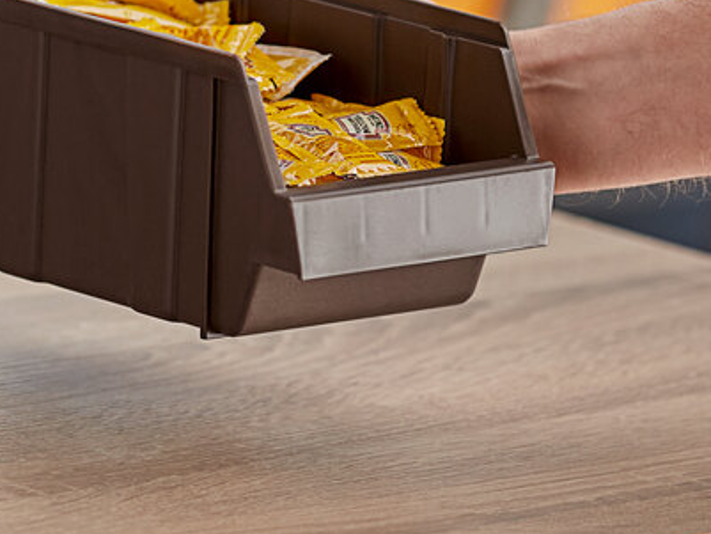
Input: Let me know the depth of the plastic organizer bin at (151,126).
Output: 1.36 meters
Input: What depth would a depth sensor at the camera report for point (646,375)?
Output: 1.54 meters
Input: Work out how far the yellow condiment packet at (382,123) is from the camera's viewpoint.
Output: 1.40 meters
